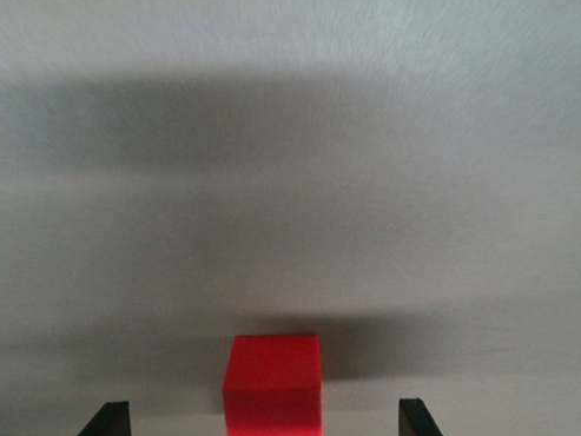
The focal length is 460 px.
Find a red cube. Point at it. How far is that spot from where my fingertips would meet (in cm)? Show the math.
Where the fingertips would meet: at (265, 408), depth ~ 16.4 cm
Red cube: at (275, 397), depth ~ 15.6 cm
Ahead = object depth - fingertip depth = 15.6 - 16.4 = -0.8 cm
Right of the fingertips ~ 0.4 cm
Down from the fingertips ~ -0.7 cm
Total distance = sqrt(ahead**2 + right**2 + down**2) = sqrt((-0.8)**2 + 0.4**2 + (-0.7)**2) = 1.1 cm
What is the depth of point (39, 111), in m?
0.155
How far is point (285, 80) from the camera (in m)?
0.151
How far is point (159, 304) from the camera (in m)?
0.180
